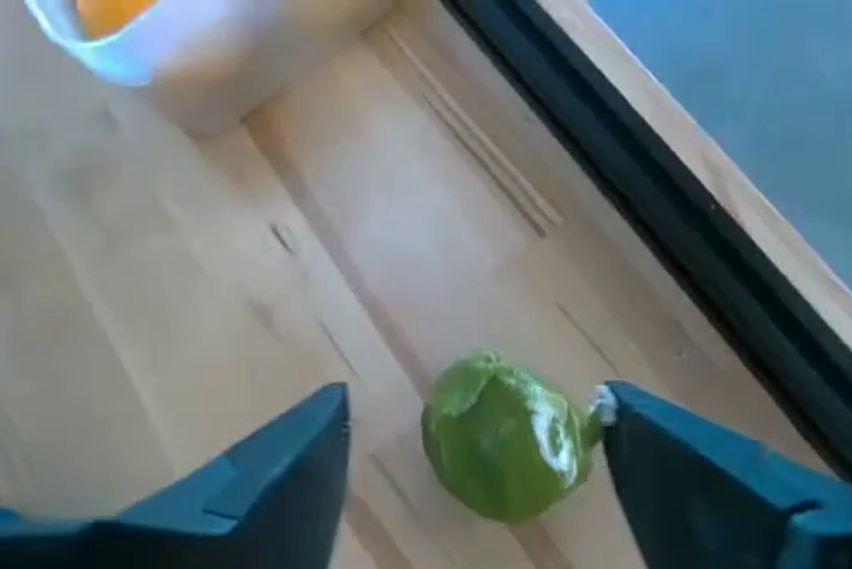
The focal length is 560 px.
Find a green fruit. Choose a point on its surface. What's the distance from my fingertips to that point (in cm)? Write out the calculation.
Where the fingertips would meet: pixel (487, 404), depth ≈ 10.9 cm
Green fruit: pixel (505, 435), depth ≈ 14.7 cm
Ahead = object depth − fingertip depth = 14.7 − 10.9 = 3.8 cm
Right of the fingertips ≈ 0.9 cm
Down from the fingertips ≈ 1.5 cm
Distance = √(ahead² + right² + down²) = √(3.8² + 0.9² + 1.5²) = 4.2 cm
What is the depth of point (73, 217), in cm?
22.1
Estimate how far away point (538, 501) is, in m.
0.147
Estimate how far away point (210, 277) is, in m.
0.210
